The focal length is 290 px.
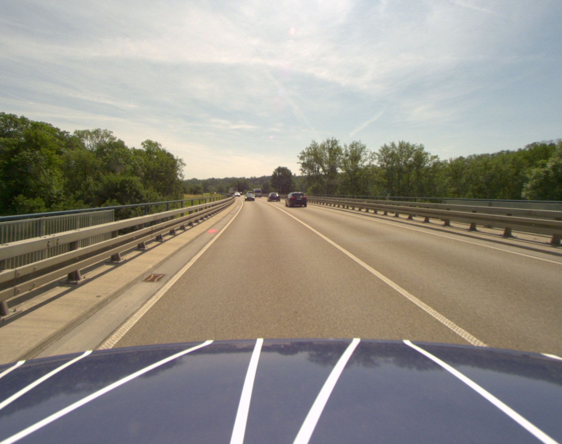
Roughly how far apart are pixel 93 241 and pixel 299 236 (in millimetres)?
6939

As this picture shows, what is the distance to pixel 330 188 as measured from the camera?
79.2m

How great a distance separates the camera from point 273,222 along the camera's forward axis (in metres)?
15.3

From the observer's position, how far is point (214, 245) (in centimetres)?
913

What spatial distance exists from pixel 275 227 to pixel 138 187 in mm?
49073

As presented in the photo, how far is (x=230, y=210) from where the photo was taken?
24.7m

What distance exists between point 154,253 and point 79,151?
81145mm

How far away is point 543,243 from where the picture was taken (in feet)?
27.4

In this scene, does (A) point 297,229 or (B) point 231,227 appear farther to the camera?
(B) point 231,227

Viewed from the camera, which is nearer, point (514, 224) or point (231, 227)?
point (514, 224)

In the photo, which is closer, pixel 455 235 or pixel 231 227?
pixel 455 235

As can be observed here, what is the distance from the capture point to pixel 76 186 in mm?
69841

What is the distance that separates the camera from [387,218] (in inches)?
622

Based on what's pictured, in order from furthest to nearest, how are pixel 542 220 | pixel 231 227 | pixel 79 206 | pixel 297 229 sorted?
pixel 79 206
pixel 231 227
pixel 297 229
pixel 542 220

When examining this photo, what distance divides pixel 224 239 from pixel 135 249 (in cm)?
445

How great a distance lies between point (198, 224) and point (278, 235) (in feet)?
15.7

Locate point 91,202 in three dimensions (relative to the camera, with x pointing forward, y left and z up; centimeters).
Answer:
(4628, 3243, 324)

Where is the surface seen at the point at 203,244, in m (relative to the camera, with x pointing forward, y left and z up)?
(9.30, 2.59, -0.74)

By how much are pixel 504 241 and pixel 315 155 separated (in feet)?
240

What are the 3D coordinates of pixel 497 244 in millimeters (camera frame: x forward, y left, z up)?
(8379, -5893, -569)

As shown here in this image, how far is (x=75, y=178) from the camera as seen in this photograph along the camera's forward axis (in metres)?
66.6

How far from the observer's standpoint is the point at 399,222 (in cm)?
1371

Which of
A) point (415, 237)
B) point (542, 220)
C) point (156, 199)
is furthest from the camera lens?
point (156, 199)
